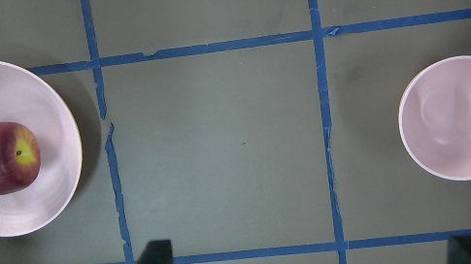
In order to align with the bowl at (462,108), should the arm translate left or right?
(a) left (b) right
b

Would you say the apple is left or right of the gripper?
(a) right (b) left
b

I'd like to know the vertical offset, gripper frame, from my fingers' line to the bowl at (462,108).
0.2 centimeters up

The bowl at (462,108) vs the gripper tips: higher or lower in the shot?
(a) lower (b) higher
b

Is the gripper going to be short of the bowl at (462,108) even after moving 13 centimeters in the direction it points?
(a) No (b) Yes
b

